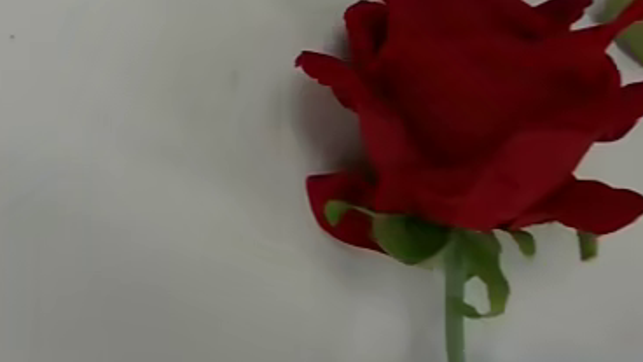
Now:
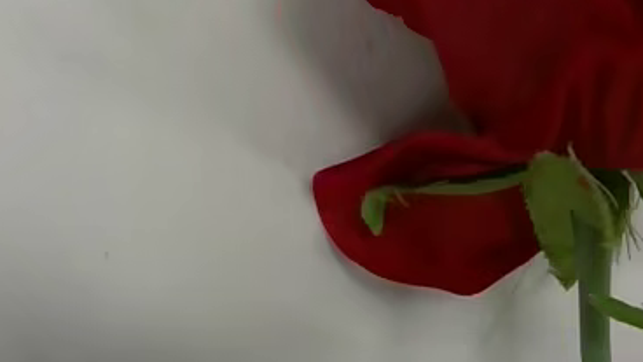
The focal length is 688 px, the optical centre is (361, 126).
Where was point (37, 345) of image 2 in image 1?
[171, 313]
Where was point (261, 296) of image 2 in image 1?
[292, 288]
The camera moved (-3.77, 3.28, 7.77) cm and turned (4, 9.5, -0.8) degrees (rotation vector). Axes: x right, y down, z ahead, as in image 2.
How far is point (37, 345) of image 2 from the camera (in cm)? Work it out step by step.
In image 1: (171, 313)
Lens distortion: small
Corrected for the turn = (171, 313) rotated by (-4, -9.5, 0.8) degrees = (32, 376)
Parallax in y = 376 - 345 = 31 px
Pixels from centre = 376 - 126 = 250 px
Depth = (focal length × move down - pixels from centre × move ahead) / parallax = (688 × 3.28 - 250 × 7.77) / 31 = (2256.64 - 1942.5) / 31 = 314.14 / 31 = 10.1 cm
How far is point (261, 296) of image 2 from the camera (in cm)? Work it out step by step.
In image 1: (292, 288)
Lens distortion: small
Corrected for the turn = (292, 288) rotated by (-4, -9.5, 0.8) degrees = (168, 344)
Parallax in x = 168 - 261 = -93 px
Pixels from centre = 168 - 361 = -193 px
Depth = (focal length × move right - pixels from centre × move ahead) / parallax = (688 × (-3.77) - (-193) × 7.77) / (-93) = (-2593.76 - (-1499.61)) / (-93) = -1094.15 / (-93) = 11.8 cm
